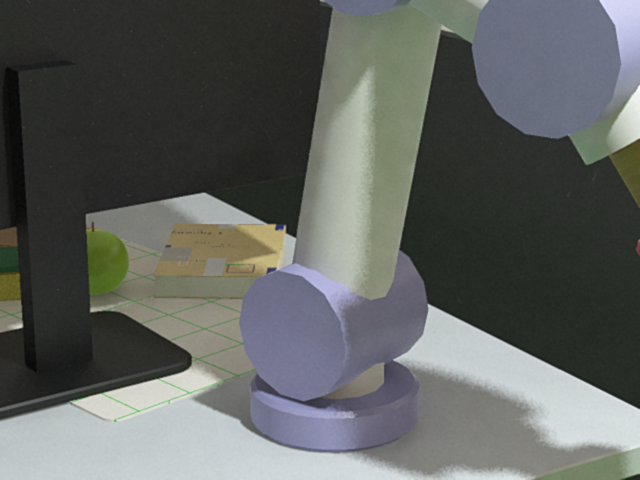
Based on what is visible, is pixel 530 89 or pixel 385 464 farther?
pixel 385 464

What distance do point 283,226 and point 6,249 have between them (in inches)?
12.37

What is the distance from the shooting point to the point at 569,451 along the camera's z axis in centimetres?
120.4

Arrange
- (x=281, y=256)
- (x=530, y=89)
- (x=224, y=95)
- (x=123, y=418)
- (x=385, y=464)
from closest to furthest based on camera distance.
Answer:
(x=530, y=89), (x=385, y=464), (x=123, y=418), (x=224, y=95), (x=281, y=256)

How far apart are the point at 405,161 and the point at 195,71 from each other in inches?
11.91

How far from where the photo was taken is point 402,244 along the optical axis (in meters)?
1.86

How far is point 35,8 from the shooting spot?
50.13 inches

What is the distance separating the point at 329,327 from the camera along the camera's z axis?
1169 millimetres

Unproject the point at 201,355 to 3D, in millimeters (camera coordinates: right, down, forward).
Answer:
(-110, 107, 1396)

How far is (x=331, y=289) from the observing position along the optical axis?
117.2 cm

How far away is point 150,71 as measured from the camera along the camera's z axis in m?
1.35

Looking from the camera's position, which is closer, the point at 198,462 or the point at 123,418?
the point at 198,462

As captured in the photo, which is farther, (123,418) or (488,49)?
(123,418)

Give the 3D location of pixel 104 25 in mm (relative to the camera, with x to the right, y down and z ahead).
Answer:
(-188, -188, 1315)

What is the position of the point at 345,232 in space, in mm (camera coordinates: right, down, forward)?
(20, -6, 1165)

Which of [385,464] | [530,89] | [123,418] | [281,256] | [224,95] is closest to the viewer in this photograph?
[530,89]

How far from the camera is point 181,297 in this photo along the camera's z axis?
1.55 m

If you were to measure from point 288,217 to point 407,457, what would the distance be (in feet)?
3.08

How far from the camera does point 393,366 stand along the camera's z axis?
1284mm

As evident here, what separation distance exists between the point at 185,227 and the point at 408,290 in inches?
20.68

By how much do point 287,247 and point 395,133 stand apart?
0.60 m

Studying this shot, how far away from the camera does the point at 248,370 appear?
1361mm

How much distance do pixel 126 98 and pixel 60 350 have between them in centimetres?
23.2
